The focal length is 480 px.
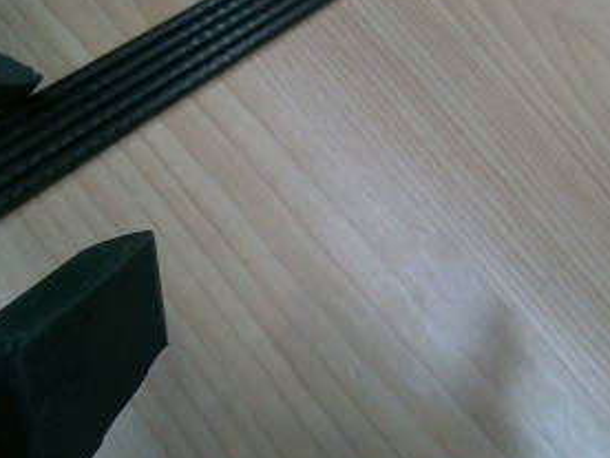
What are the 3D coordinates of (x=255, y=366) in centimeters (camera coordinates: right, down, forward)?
(-1.2, 3.5, 12.7)

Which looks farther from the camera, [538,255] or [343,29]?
[343,29]

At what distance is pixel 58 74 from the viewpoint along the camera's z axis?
0.517ft

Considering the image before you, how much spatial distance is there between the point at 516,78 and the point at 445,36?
0.027 meters

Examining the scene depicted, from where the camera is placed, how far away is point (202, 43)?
0.155 m

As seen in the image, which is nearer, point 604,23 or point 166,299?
point 166,299

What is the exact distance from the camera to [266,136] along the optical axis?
0.147 m

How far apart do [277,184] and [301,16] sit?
0.060 meters

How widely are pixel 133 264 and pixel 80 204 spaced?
77 mm

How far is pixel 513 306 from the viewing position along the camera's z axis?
12.8 cm

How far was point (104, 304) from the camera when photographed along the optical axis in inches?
2.78

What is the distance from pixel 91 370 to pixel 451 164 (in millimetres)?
110

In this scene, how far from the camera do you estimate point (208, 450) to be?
122 millimetres

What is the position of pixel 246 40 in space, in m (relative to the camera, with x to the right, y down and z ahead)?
(-0.018, -0.060, 0.155)

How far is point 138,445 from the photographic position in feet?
0.405

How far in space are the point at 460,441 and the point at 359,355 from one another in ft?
0.109

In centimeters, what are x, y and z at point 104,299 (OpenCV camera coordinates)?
(-2.8, 1.0, 7.1)

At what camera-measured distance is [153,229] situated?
0.460 feet

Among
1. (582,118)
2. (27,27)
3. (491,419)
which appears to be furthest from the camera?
(27,27)

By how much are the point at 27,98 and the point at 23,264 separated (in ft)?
0.167

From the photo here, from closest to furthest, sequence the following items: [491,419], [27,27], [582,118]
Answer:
[491,419], [582,118], [27,27]

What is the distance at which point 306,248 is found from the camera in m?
0.136

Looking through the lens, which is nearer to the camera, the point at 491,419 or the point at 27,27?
the point at 491,419
